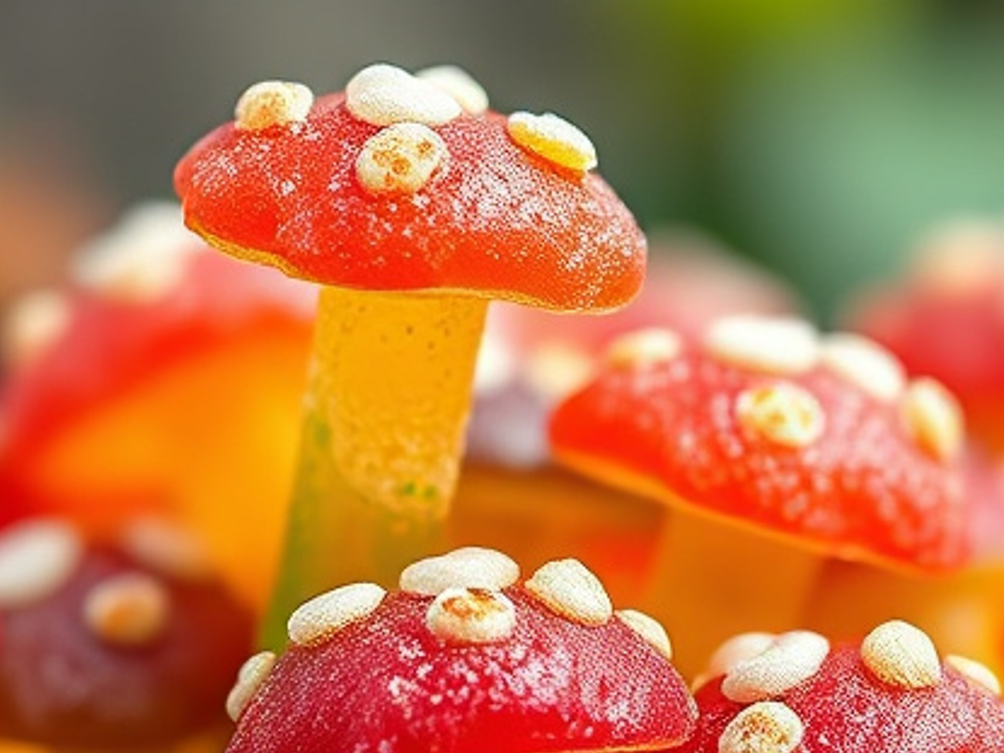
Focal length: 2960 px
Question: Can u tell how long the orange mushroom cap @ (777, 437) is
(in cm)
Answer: About 1.9 centimeters.

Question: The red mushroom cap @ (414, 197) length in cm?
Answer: Somewhere around 2.1 centimeters.

